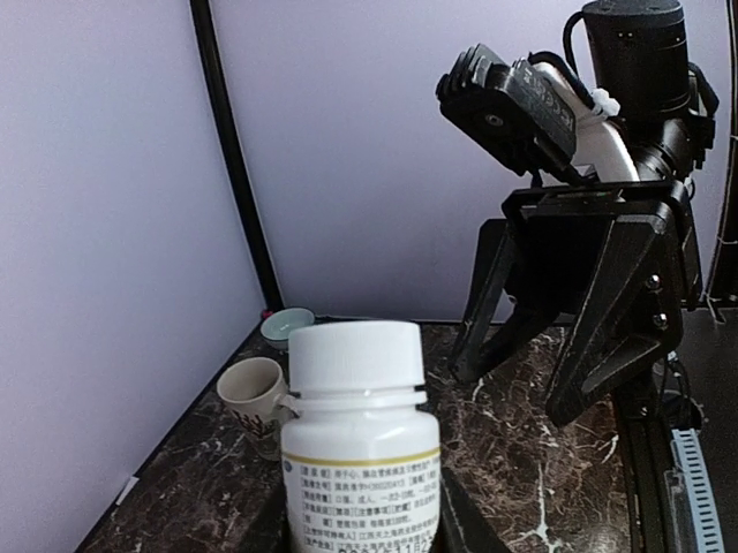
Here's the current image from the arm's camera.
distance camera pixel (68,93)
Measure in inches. Somewhere near 17.2in.
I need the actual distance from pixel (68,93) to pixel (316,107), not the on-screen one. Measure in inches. Just about 17.9in.
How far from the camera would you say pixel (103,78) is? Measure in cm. That's 49.1cm.
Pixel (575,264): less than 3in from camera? nope
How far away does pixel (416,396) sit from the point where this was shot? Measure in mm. Looks like 74mm.
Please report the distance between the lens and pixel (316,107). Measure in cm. It's about 71.6cm away.
